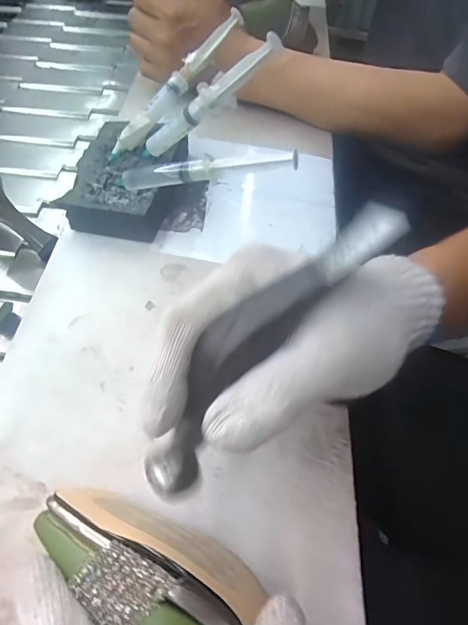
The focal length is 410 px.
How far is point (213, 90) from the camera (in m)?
0.316
